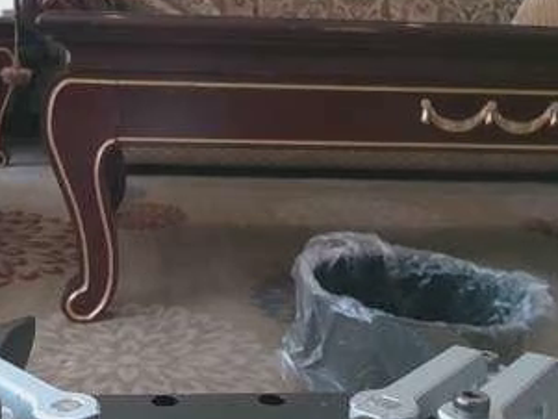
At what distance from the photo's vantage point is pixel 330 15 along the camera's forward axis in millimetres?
2770

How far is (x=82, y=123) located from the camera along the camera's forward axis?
43.67 inches

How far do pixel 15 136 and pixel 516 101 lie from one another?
208.3 cm

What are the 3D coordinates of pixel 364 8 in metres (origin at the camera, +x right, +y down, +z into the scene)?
(0.320, -0.770, 2.823)

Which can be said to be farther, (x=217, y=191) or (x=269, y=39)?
(x=217, y=191)

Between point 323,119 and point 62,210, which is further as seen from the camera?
point 62,210

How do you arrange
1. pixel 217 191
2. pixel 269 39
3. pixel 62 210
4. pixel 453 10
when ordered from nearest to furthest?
1. pixel 269 39
2. pixel 62 210
3. pixel 217 191
4. pixel 453 10

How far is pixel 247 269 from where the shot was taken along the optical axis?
1.522 m

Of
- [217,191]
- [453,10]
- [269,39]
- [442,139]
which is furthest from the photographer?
[453,10]

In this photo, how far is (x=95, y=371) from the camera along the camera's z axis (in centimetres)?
103.0

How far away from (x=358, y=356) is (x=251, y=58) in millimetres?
620

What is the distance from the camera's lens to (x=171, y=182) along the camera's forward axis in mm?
2293

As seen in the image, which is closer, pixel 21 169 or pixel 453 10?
pixel 21 169

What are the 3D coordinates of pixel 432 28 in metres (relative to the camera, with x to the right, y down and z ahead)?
(0.233, -0.279, 1.154)

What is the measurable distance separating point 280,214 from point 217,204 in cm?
18.1

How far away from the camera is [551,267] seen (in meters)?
1.668

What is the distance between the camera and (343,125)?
119.7 cm

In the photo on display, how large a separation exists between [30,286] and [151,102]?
0.457 metres

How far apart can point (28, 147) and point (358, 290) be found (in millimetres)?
2149

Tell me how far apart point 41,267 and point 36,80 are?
1202 mm

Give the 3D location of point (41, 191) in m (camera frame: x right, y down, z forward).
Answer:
(-0.681, -0.049, 2.029)

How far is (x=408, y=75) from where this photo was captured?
1192 mm

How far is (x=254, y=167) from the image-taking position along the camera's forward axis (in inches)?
96.28
